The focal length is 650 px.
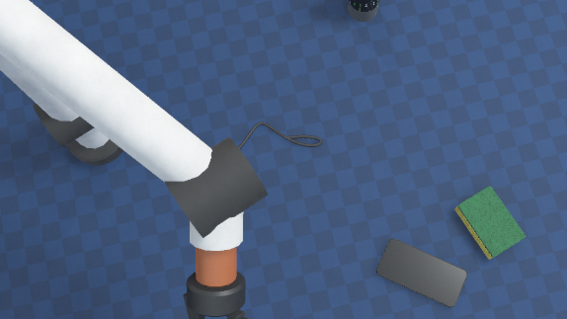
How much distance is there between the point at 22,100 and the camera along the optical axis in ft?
4.326

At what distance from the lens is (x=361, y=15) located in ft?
4.292

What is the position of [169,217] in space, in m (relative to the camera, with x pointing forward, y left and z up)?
(1.235, 0.215, -0.110)

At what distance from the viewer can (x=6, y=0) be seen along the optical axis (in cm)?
72.0

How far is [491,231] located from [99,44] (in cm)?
85.3

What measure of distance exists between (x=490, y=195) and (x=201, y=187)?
638mm

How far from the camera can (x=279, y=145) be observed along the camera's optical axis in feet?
4.151

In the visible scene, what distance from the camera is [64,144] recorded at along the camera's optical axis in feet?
3.740

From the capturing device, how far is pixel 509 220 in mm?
1168

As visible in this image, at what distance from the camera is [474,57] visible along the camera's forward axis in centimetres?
129.8

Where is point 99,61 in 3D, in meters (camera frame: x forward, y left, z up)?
(0.755, 0.210, 0.111)

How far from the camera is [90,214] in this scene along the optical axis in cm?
124.4

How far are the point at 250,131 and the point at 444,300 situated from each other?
18.99 inches

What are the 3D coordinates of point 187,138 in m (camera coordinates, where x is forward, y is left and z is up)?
(0.771, 0.113, 0.024)

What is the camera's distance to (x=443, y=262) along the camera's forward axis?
1.177m
